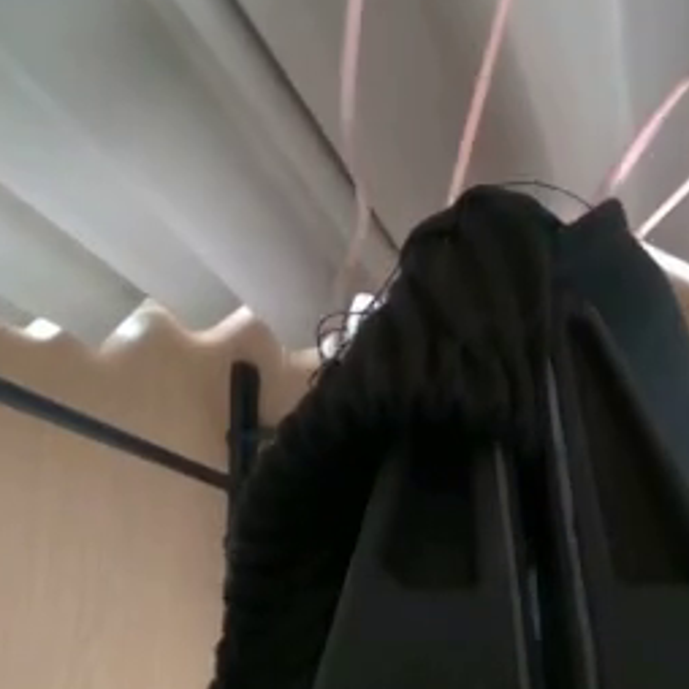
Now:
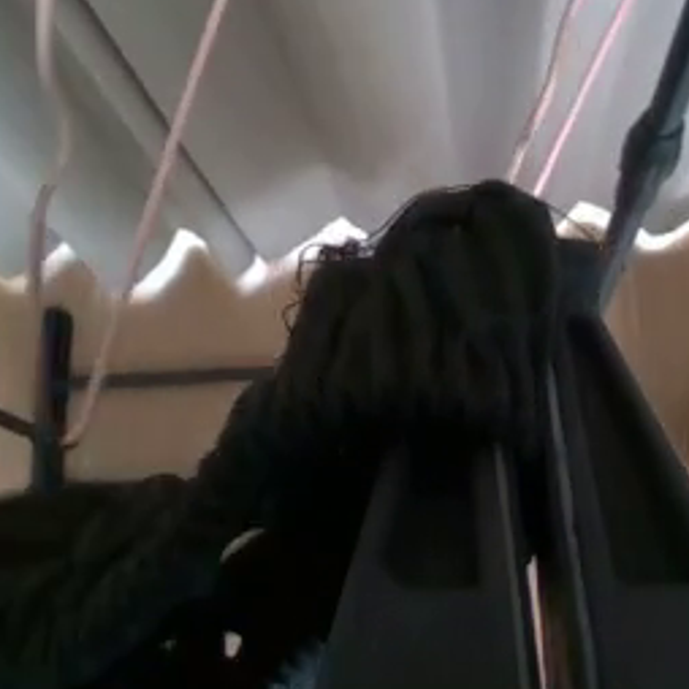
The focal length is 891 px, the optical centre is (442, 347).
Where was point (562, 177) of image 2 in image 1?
out of view
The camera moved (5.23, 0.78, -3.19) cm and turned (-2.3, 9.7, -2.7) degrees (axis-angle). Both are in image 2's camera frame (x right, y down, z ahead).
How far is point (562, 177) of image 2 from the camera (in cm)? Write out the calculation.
Match in image 1: out of view, so can't triangulate
Depth ~ 124.7 cm
